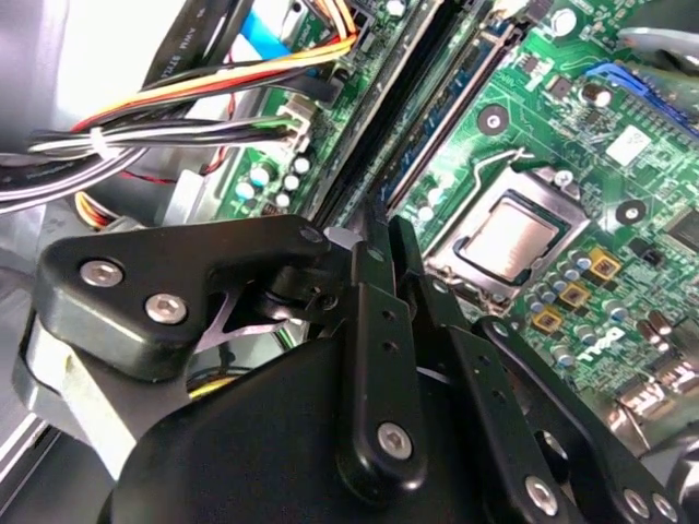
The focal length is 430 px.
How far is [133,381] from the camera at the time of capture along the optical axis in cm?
7.2

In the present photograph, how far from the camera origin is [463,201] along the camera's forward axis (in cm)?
18.4

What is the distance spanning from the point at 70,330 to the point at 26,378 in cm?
2.3

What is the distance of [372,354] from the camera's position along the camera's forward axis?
8.1 cm

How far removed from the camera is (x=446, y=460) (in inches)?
2.95

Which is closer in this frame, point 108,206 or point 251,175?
point 251,175

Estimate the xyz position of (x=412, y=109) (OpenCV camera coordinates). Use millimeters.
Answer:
(25, -57, 166)

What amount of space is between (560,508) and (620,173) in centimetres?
15.4

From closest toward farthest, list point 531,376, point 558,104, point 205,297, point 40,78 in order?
point 205,297
point 531,376
point 558,104
point 40,78

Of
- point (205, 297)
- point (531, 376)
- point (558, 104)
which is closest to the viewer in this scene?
point (205, 297)

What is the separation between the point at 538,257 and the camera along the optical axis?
19.3cm

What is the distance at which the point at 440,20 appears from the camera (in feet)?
0.485

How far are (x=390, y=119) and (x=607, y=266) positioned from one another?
0.390ft

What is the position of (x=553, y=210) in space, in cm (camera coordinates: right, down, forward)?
(8.6, -2.0, 18.0)

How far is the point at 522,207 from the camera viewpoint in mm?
181

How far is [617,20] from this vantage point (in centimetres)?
14.7

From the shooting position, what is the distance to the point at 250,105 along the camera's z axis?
17.8 cm

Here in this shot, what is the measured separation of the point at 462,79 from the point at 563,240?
8.4cm

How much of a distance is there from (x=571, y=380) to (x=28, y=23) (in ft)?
1.005

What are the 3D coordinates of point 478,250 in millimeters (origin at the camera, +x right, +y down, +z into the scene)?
(58, -4, 193)

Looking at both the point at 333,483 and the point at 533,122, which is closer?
the point at 333,483

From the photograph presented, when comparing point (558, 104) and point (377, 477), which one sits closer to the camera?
point (377, 477)

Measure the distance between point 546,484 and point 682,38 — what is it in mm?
106
